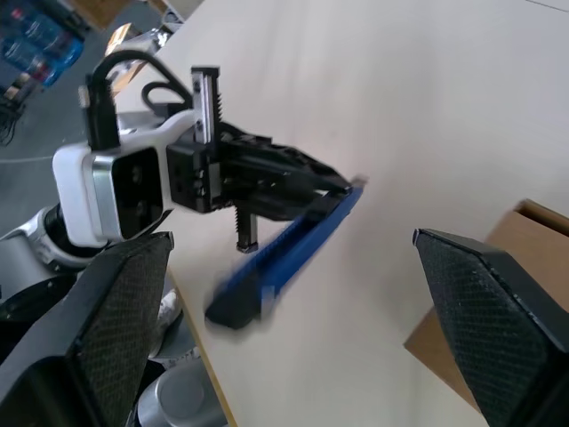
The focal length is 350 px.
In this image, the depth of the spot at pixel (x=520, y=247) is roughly 156mm.
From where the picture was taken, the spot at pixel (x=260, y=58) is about 414mm away.
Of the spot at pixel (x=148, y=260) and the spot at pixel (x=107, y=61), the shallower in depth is the spot at pixel (x=148, y=260).
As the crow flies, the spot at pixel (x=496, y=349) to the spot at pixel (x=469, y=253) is 19mm.
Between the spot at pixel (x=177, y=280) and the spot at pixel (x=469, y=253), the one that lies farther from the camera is the spot at pixel (x=177, y=280).
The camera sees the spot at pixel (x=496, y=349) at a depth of 67mm.
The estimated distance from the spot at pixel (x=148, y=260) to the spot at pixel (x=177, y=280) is 272mm.
